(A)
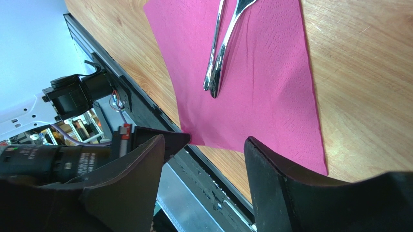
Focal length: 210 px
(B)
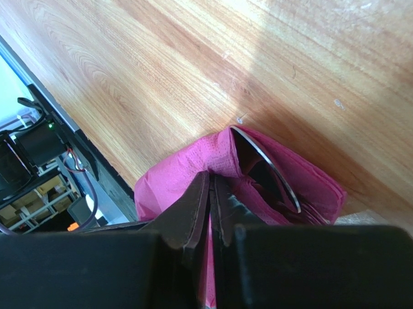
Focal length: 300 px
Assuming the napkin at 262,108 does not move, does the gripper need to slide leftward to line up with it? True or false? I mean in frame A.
False
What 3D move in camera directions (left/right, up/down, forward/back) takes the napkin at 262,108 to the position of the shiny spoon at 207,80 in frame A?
Left by 2.0 in, up by 1.3 in and forward by 1.6 in
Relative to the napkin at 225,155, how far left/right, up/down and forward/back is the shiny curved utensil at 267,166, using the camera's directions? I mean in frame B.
Right by 0.6 in, down by 0.2 in and back by 0.4 in
